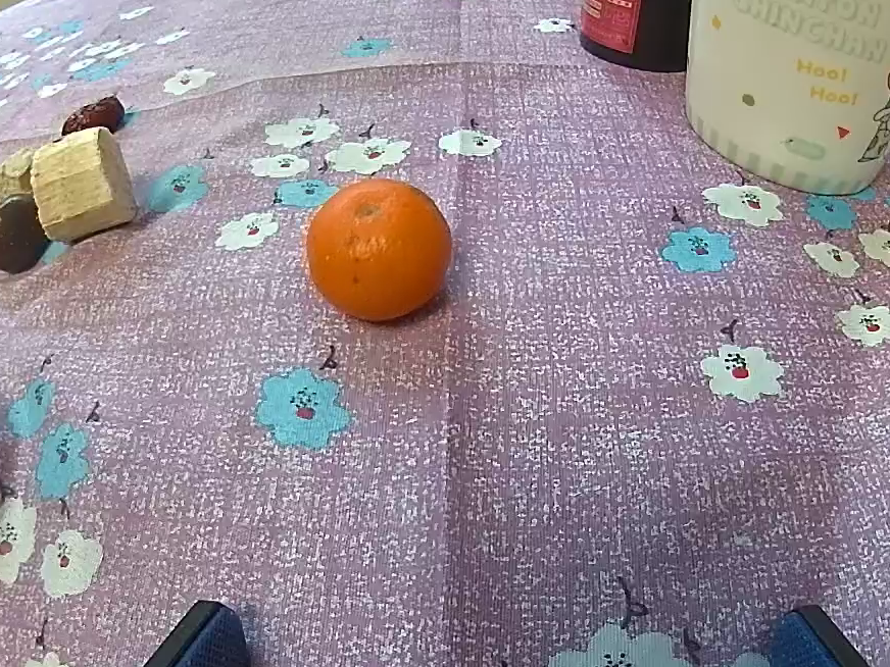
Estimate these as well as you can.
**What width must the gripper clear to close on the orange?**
1.4 inches

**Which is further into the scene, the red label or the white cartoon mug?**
the red label

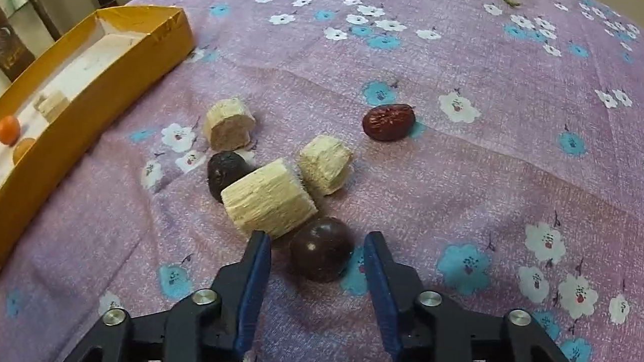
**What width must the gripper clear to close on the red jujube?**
0.8 inches

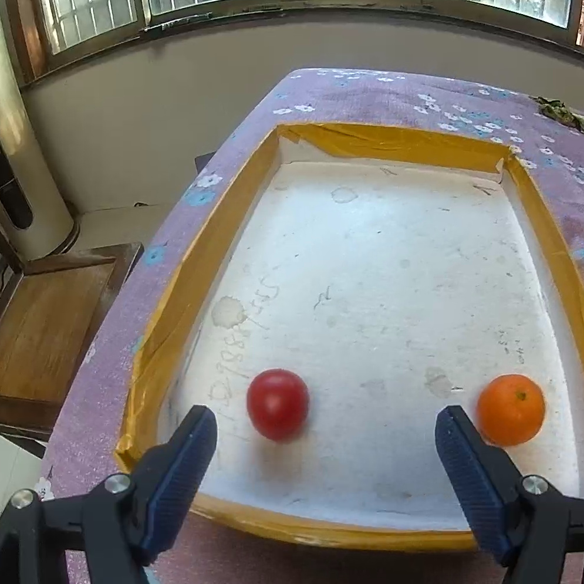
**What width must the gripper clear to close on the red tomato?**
1.1 inches

